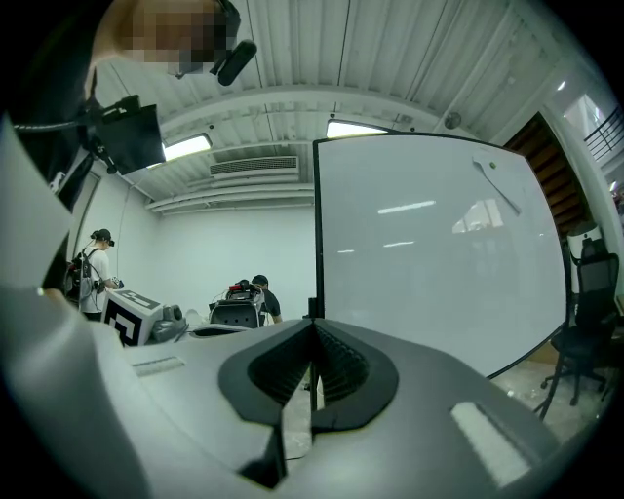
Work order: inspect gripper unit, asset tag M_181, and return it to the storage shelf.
1. Could you estimate how far the surface at [378, 223] is from the camera, in cm? Reply in plain English.
Roughly 38.6 cm from the viewpoint.
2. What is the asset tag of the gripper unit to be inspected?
M_181
3. Of the surface at [206, 294] and the whiteboard at [439, 262], is the latter farther from the camera? Yes or no?
No
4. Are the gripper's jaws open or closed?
The jaws look closed, with their tips meeting.
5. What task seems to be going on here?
People seem to be working with equipment in a room, but the exact task isn't clear.
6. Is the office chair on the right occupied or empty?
Empty
7. Tell me how far into the scene the surface at [216, 157] sits, measured from the camera. Use cm. Reply in plain English.
Around 176.6 cm.
8. 80 cm: is the surface at [420, 249] farther than that from the camera? Yes or no?
No
